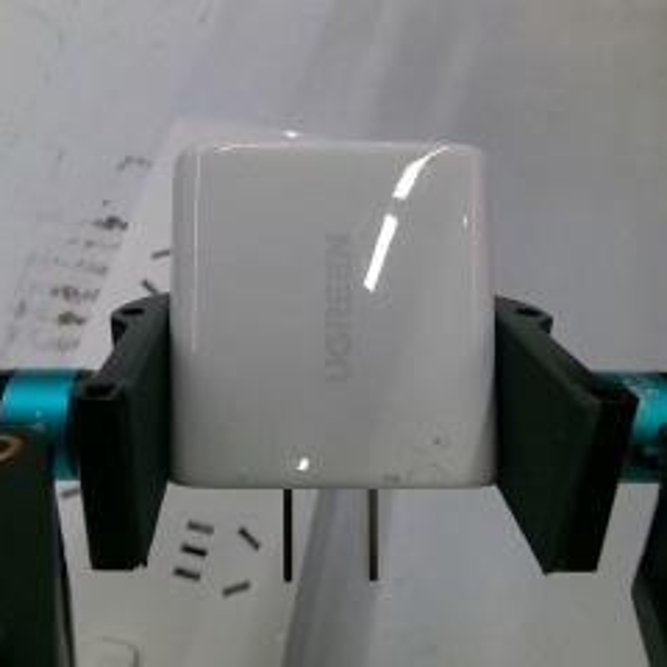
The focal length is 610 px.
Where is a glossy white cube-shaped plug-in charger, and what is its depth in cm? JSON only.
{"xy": [332, 298], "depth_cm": 7.5}
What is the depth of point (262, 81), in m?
0.28
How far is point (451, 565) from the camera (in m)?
0.19
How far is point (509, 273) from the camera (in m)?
0.23
